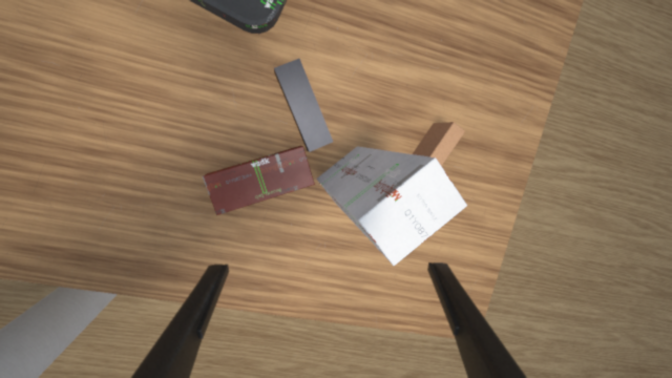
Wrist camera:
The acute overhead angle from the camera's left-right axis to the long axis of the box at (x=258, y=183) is 16°.
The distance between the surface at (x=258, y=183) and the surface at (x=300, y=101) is 10.6 cm.
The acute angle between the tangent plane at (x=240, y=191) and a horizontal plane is 0°.
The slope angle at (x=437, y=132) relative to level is 90°.
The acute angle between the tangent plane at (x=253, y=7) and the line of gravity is 90°.
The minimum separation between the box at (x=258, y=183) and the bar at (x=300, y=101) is 0.5 cm.
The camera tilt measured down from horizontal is 76°.
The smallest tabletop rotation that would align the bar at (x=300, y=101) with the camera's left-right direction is 68°.
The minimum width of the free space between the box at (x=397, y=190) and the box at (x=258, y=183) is 0.6 cm.
